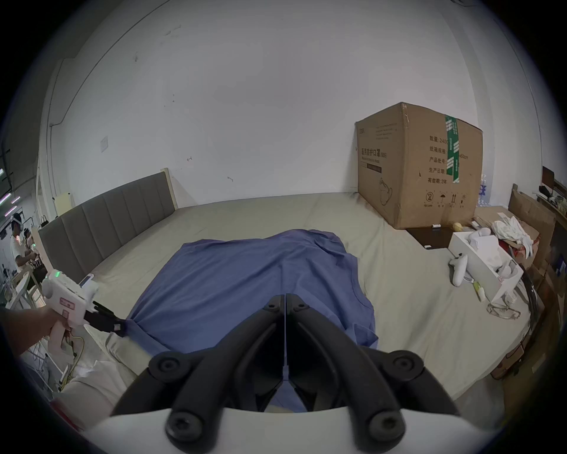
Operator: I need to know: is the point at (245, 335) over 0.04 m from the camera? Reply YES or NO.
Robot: YES
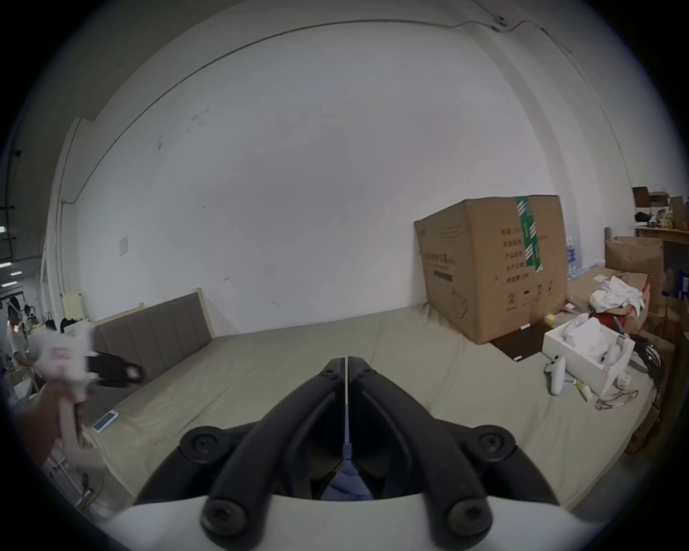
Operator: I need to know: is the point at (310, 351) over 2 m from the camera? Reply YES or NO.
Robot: NO
